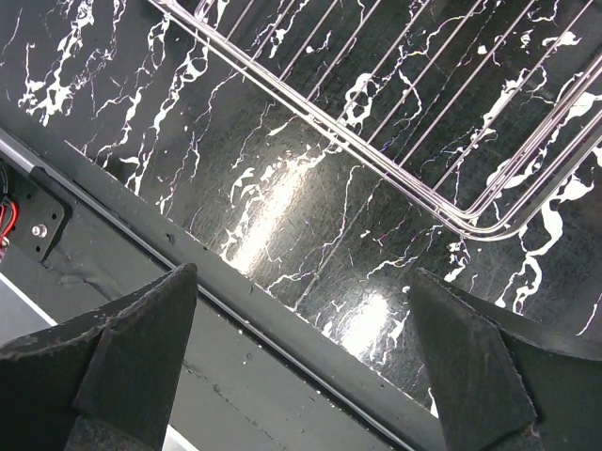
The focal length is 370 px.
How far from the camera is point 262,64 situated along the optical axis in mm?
324

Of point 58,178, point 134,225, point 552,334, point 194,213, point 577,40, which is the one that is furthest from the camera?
point 58,178

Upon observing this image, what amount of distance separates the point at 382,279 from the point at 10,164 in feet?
1.329

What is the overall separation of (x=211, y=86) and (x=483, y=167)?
0.244 metres

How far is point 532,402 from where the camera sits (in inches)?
2.69

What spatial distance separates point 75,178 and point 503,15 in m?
0.421

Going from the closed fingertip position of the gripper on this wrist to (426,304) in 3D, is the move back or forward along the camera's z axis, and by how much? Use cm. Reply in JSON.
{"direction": "back", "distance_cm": 2.1}

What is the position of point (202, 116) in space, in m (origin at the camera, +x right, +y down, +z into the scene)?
(-0.094, -0.105, 0.340)

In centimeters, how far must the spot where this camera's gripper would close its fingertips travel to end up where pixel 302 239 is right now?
16.7

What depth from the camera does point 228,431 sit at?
33.1cm

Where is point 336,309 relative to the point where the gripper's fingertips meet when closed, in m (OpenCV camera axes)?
(0.028, 0.048, 0.160)

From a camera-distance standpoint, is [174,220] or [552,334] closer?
[552,334]

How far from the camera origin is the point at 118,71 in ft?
1.193

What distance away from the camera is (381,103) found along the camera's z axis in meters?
0.298

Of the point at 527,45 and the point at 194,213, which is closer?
the point at 527,45

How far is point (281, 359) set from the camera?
323 mm

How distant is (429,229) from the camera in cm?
28.9

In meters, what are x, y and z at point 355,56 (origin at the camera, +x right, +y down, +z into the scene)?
(0.042, -0.143, 0.303)

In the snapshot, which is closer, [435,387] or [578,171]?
[435,387]

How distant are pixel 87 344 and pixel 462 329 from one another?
3.56 inches

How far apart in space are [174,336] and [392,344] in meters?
0.215

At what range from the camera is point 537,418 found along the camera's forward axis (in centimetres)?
6.7

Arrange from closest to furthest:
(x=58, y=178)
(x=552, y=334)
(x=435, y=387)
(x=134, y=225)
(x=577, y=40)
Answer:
1. (x=552, y=334)
2. (x=435, y=387)
3. (x=577, y=40)
4. (x=134, y=225)
5. (x=58, y=178)

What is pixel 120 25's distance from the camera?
363 millimetres

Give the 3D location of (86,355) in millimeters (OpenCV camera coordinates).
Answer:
(-45, 26, 75)

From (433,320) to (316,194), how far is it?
0.667 ft

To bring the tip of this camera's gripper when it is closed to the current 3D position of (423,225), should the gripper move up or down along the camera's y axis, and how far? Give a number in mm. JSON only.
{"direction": "up", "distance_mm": 23}
